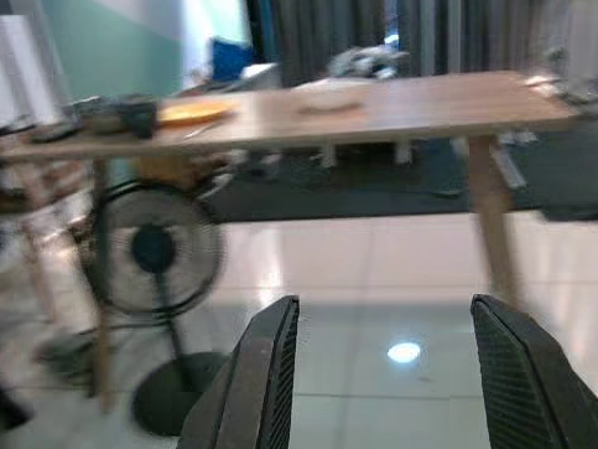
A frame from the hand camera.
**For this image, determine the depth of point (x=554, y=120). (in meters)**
0.796 meters

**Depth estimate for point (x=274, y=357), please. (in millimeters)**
80 millimeters

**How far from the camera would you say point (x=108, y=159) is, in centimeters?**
96.3 centimeters

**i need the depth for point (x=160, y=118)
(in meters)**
0.989 meters

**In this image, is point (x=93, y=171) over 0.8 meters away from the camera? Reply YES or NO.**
YES

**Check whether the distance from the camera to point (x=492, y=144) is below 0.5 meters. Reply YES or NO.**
NO

